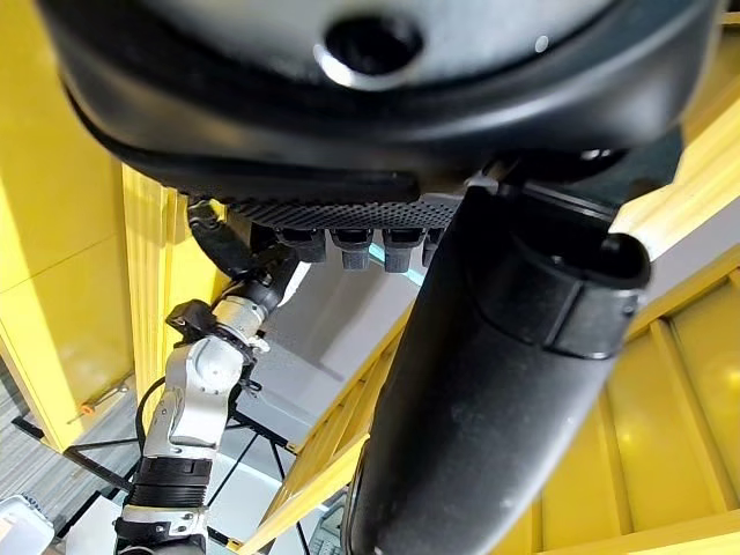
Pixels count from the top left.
What's the straight distance from the spot at (441, 230) over to the spot at (489, 138) (meters)? Use a full sentence.
The actual distance between the spot at (441, 230) and the spot at (489, 138) is close to 0.058 m.
Find out if the spot at (559, 398) is farther than 0.08 m from the camera
Nope
Next: the spot at (139, 331) or the spot at (516, 376), which is closer to the camera? Use a full sentence.
Between the spot at (139, 331) and the spot at (516, 376), the lens is nearest to the spot at (516, 376).
When you look at this photo, can you tell me which of the two, the spot at (489, 138) or the spot at (152, 516), is positioned farther away from the camera that took it? Use a full sentence.
Given the spot at (489, 138) and the spot at (152, 516), the farther one from the lens is the spot at (152, 516).
which one closer to camera, the spot at (441, 230) or the spot at (628, 303)? Use a full sentence.
Of the spot at (441, 230) and the spot at (628, 303), the shallower in depth is the spot at (628, 303).
